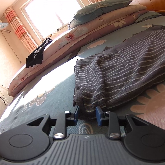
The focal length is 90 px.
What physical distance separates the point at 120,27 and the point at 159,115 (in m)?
0.866

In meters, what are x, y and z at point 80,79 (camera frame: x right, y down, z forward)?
(-0.006, -0.009, 0.271)

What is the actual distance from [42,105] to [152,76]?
0.359m

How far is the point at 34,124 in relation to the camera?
75 millimetres

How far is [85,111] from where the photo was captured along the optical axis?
0.555 ft

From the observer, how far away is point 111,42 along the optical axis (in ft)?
1.601

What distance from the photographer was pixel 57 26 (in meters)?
2.113

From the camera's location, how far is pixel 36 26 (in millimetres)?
2015

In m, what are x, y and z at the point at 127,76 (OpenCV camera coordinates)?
(0.102, -0.015, 0.200)

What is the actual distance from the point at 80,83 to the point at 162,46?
27.9 cm

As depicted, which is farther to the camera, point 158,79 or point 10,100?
point 10,100

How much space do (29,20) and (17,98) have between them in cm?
234.2

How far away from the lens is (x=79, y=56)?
1.826 ft

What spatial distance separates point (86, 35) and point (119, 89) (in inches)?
28.26

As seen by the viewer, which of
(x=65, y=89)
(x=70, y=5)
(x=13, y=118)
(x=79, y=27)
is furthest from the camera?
(x=70, y=5)

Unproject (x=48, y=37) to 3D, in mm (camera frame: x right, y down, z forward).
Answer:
(-912, -1200, 2184)

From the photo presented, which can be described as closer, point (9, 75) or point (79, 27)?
point (79, 27)

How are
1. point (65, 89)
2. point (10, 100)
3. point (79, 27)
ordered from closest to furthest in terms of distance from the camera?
point (65, 89)
point (79, 27)
point (10, 100)

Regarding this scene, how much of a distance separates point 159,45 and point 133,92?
8.27 inches

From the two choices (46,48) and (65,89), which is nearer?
(65,89)

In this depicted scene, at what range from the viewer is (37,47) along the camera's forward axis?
0.824m

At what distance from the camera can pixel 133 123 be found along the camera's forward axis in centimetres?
6.8

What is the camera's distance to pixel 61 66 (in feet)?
2.023
